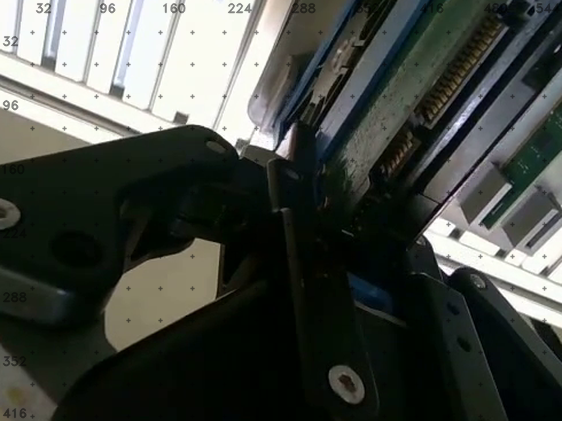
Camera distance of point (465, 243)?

32 cm

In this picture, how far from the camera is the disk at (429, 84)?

10 cm

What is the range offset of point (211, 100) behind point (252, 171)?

16 cm

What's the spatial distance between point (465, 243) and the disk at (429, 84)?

25 cm

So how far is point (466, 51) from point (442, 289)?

5 cm

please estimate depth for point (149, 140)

10 cm

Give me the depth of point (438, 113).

10 cm

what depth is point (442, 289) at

10 cm

